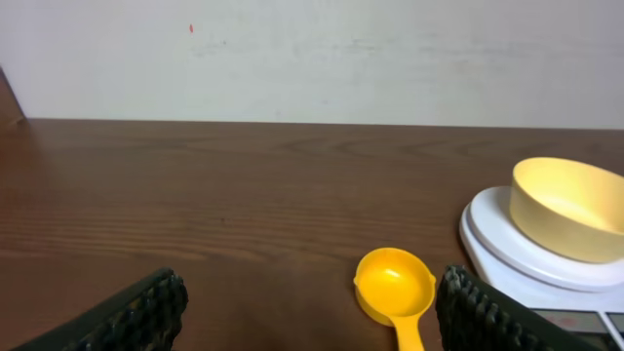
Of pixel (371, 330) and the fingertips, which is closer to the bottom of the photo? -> pixel (371, 330)
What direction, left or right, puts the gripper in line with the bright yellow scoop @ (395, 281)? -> right
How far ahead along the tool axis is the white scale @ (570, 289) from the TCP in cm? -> around 12.5 cm
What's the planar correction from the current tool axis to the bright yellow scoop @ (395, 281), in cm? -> 7.2 cm right / 13.7 cm down
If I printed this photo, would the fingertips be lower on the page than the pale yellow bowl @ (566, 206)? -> yes
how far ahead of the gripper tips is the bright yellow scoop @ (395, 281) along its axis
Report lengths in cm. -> around 14.3 cm
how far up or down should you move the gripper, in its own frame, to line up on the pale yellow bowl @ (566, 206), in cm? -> 9.5 cm down
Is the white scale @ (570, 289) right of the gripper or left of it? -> right
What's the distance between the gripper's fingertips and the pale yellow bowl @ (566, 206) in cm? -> around 34.1 cm
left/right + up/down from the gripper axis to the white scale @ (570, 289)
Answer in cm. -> 21.5 cm right / 12.9 cm down
